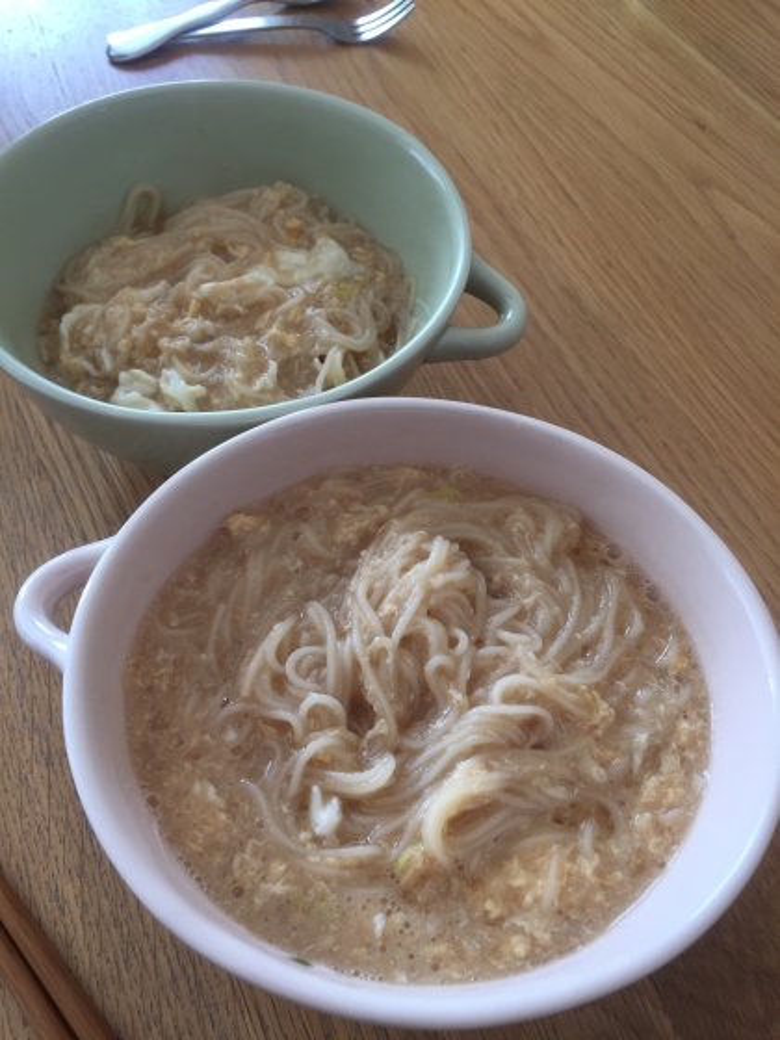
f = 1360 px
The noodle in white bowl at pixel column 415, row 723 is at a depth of 31.4 centimeters.
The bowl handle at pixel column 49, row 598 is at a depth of 30.0 centimeters.
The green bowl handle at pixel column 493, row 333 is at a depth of 36.1 centimeters.
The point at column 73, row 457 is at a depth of 38.4 centimeters.
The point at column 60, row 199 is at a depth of 39.5 centimeters.
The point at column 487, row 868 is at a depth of 29.2 centimeters.
